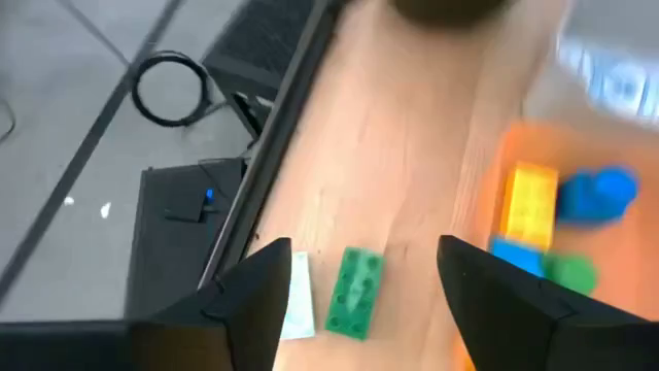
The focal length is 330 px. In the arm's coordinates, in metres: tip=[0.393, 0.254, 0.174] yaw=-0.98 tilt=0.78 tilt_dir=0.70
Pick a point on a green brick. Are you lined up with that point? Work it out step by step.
Green brick: pixel (354, 294)
Going straight down, the gripper lands at: (368, 297)
Offset right in the image ≈ -0.010 m
Offset up in the image ≈ 0.003 m
Image right, in the arm's axes = (cos(yaw), sin(yaw)) = (cos(-0.98), sin(-0.98)) = (0.557, -0.830)
Image up, in the arm's axes = (-sin(yaw), cos(yaw)) = (0.830, 0.557)
Move = offset right · image right + offset up · image up = -0.010 · (0.557, -0.830) + 0.003 · (0.830, 0.557) = (-0.003, 0.010) m
Goal = tip + move = (0.393, 0.254) + (-0.003, 0.010) = (0.390, 0.264) m
Distance to move = √((-0.003)² + 0.010²) = 0.010 m
Lined up (within 0.02 m)? 0.010 < 0.02, so yes
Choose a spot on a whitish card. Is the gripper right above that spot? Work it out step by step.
Whitish card: pixel (299, 299)
Going straight down, the gripper lands at: (368, 297)
Offset right in the image ≈ -0.054 m
Offset up in the image ≈ 0.001 m
Image right, in the arm's axes = (cos(yaw), sin(yaw)) = (cos(-0.98), sin(-0.98)) = (0.557, -0.830)
Image up, in the arm's axes = (-sin(yaw), cos(yaw)) = (0.830, 0.557)
Move = offset right · image right + offset up · image up = -0.054 · (0.557, -0.830) + 0.001 · (0.830, 0.557) = (-0.029, 0.045) m
Goal = tip + move = (0.393, 0.254) + (-0.029, 0.045) = (0.364, 0.299) m
Distance to move = √((-0.029)² + 0.045²) = 0.054 m
Lined up (within 0.02 m)? 0.054 ≥ 0.02, so no
